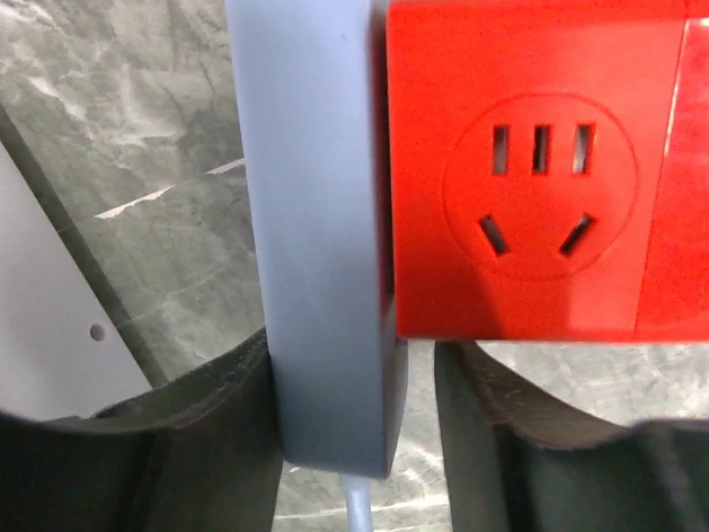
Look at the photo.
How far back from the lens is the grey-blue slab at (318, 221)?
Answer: roughly 9.2 cm
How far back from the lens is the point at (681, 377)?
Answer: roughly 16.9 cm
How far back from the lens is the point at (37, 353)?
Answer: roughly 13.9 cm
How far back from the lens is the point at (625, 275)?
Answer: roughly 8.1 cm
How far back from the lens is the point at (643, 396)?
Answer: roughly 17.2 cm
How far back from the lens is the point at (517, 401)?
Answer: roughly 8.2 cm
